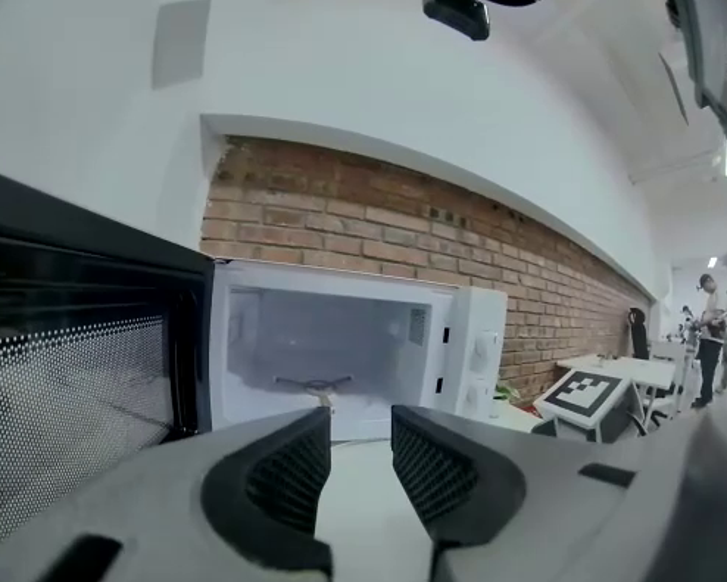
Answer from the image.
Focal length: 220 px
What depth does the camera see the spot at column 415, row 97 at?
=> ~556 millimeters
i need the depth for the spot at column 222, row 277
=> ~241 millimeters
From this vantage point, how far off is the white box-shaped microwave at pixel column 477, row 342?
=> ~296 millimeters
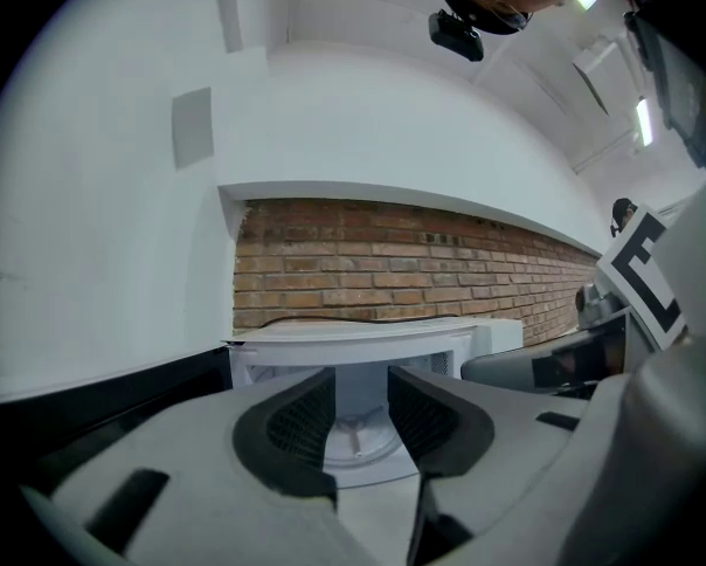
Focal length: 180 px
What depth does the camera see the spot at column 283, row 228 at?
=> ~587 millimeters
i need the depth for the plate at pixel column 358, row 434
=> ~284 millimeters
From this vantage point, how far off is the spot at column 255, row 149?
=> ~435 millimeters
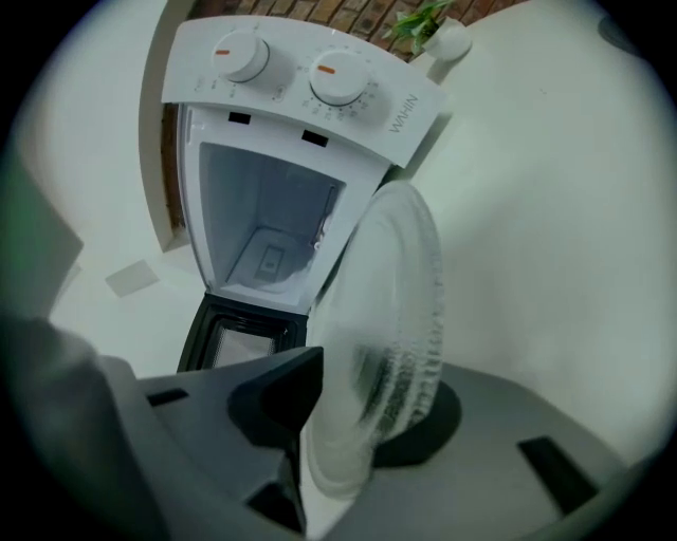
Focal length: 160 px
What depth does the camera see the spot at column 214, row 152 at?
=> ~141 millimeters
i need the depth for the spot at column 351, row 200
=> ~179 millimeters
From this vantage point, how far off is the spot at column 277, row 253?
=> ~465 millimeters
